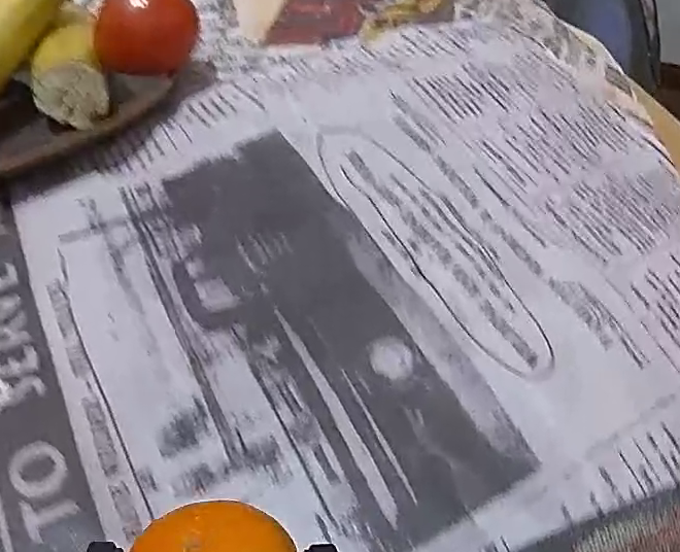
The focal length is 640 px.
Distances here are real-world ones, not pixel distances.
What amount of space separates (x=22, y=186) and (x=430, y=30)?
0.23 meters

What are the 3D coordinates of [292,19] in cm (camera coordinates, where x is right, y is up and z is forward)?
(-2.1, 14.9, 34.6)

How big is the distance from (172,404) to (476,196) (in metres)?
0.14

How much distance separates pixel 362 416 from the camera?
0.556 feet

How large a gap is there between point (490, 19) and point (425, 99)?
0.12 meters

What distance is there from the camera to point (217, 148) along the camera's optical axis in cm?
25.5

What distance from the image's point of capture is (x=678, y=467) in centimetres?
16.1

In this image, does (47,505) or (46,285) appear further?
(46,285)

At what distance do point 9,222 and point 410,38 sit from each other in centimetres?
22.2

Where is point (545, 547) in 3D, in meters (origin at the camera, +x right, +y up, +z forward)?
(0.054, -0.064, 0.144)

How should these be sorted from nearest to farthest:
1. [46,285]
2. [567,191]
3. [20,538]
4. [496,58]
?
[20,538], [46,285], [567,191], [496,58]

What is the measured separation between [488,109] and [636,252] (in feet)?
0.32

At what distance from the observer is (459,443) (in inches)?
6.44

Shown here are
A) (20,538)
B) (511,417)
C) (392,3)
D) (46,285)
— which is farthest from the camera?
(392,3)

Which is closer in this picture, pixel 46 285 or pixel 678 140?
pixel 46 285

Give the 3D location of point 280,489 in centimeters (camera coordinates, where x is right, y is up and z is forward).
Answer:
(-1.4, -5.4, 15.5)

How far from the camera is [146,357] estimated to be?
0.599 feet

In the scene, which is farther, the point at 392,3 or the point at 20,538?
the point at 392,3

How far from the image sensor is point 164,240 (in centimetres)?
21.8

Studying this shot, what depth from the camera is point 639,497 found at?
0.501 feet

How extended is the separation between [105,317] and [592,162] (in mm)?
210

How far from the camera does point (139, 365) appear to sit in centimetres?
18.0

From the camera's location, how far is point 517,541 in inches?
5.71
